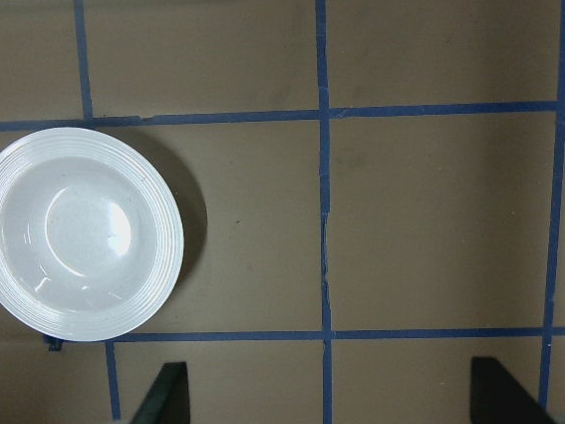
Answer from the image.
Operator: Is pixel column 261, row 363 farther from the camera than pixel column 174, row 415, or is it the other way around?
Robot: Pixel column 261, row 363
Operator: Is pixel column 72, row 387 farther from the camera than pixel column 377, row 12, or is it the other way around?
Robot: Pixel column 72, row 387
